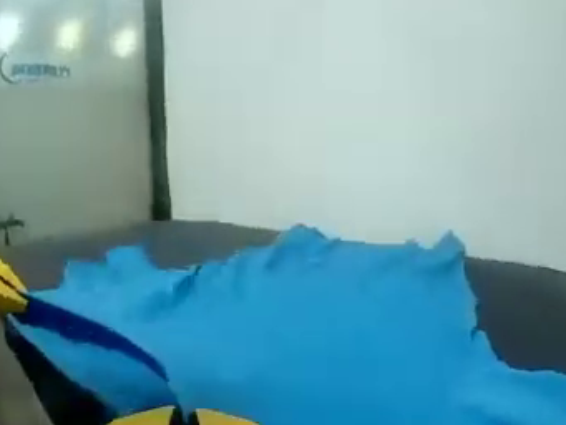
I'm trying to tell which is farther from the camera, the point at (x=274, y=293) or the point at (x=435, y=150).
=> the point at (x=435, y=150)
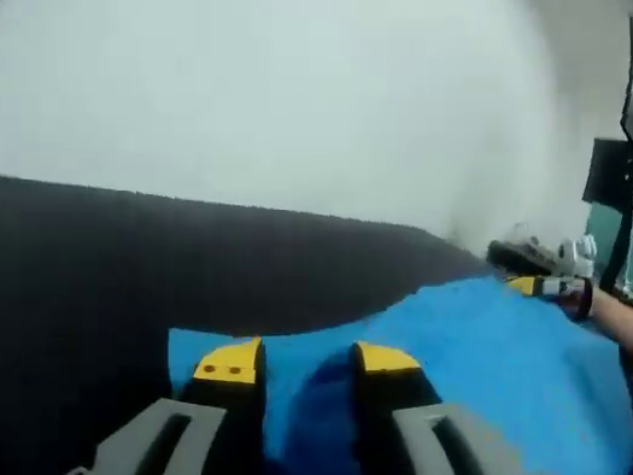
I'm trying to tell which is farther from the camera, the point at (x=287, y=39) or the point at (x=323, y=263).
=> the point at (x=287, y=39)
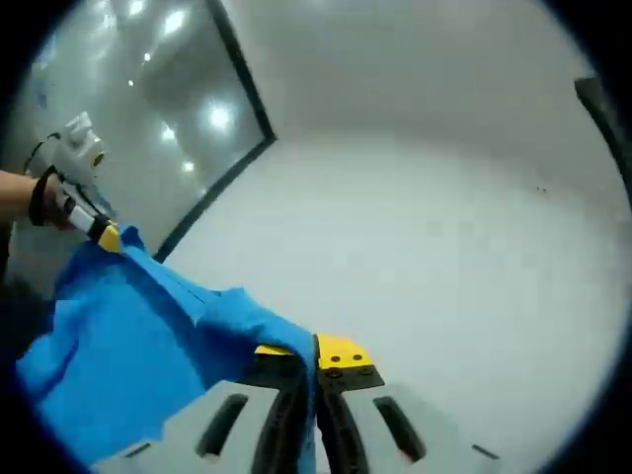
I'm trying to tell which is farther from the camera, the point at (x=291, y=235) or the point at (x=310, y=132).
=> the point at (x=310, y=132)
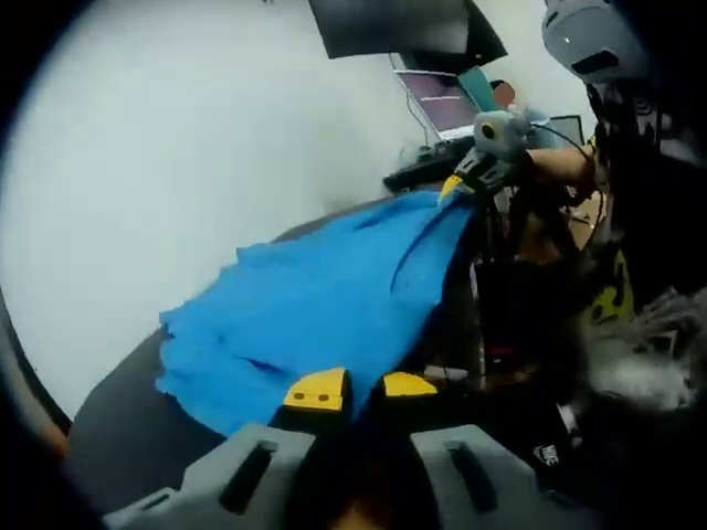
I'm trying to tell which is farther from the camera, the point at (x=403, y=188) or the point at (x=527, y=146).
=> the point at (x=403, y=188)
